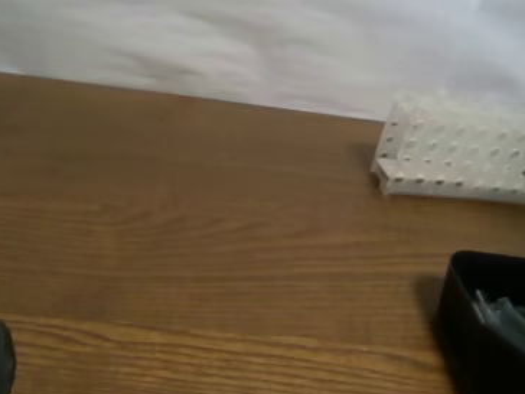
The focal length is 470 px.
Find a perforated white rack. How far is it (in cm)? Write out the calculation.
Pixel: (470, 150)
Opposite edges: (470, 198), (479, 103)
Apparent span = √((479 − 470)² + (198 − 103)²) = 95 px
Real span ≈ 9.8 cm
Distance = focal length × real span / apparent span = 470 × 9.8 / 95 = 48.5 cm
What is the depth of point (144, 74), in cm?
61.9
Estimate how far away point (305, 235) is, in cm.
41.0
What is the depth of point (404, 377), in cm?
29.8
